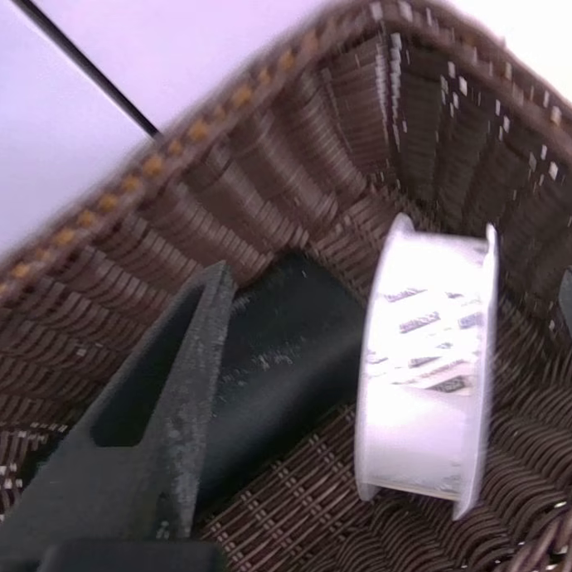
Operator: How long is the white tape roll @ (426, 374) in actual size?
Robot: Around 8.7 centimeters
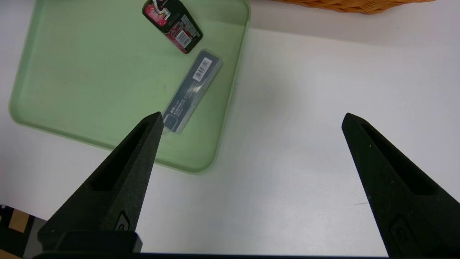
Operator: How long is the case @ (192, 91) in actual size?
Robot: Around 12.3 centimeters
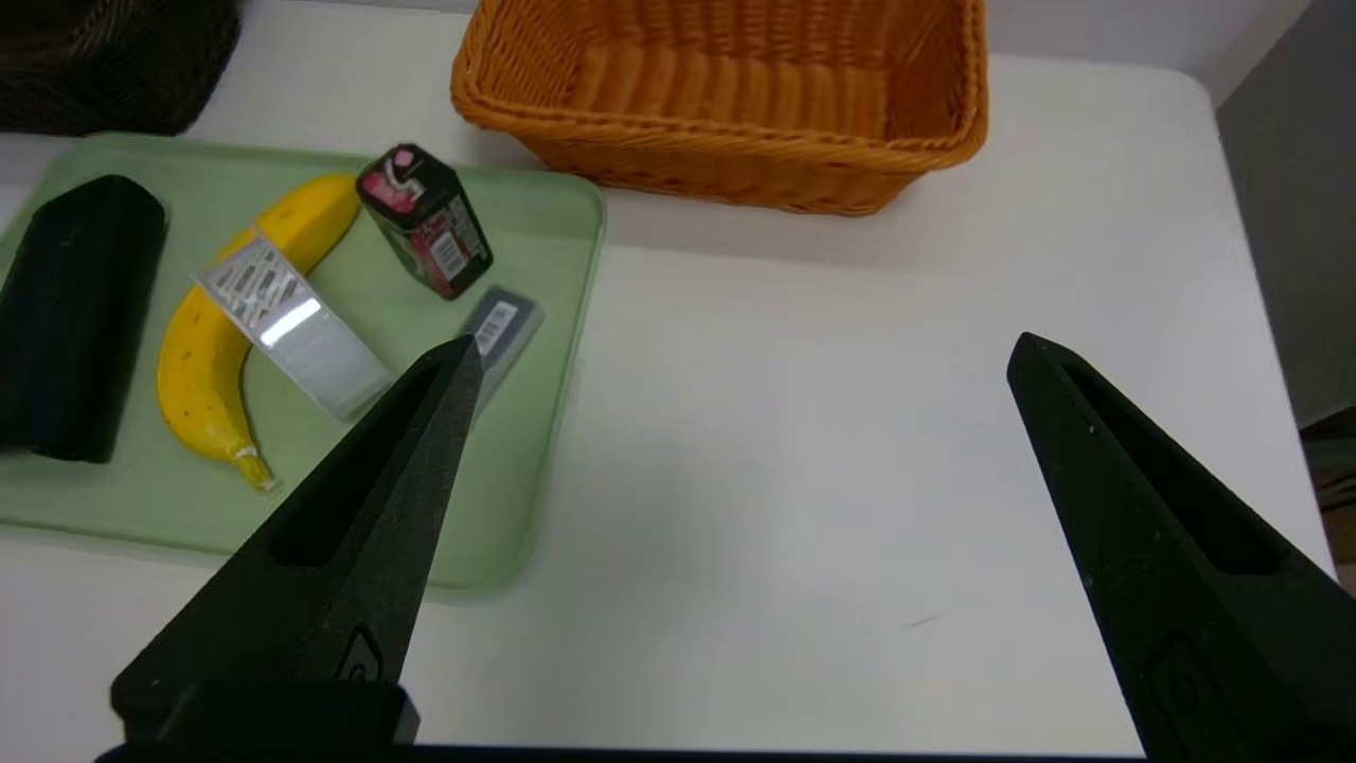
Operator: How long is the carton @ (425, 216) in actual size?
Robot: Around 8.4 centimeters
